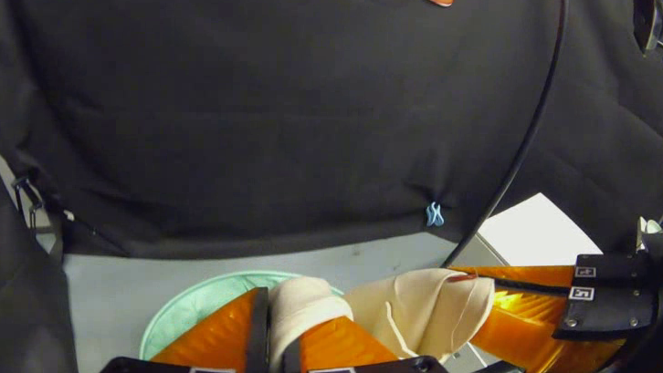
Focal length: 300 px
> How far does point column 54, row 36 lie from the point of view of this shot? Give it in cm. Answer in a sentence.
The depth of point column 54, row 36 is 29.8 centimeters.
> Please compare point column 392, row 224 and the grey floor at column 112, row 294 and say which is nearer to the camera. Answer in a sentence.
Measured from the camera, the closer of point column 392, row 224 and the grey floor at column 112, row 294 is the grey floor at column 112, row 294.
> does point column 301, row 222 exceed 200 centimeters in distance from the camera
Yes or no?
No.
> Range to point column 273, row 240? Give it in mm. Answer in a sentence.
In this image, the depth of point column 273, row 240 is roughly 1021 millimeters.
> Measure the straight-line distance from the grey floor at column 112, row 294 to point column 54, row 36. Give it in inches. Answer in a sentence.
The vector from the grey floor at column 112, row 294 to point column 54, row 36 has a length of 34.2 inches.
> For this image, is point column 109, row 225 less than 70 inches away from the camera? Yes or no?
Yes.
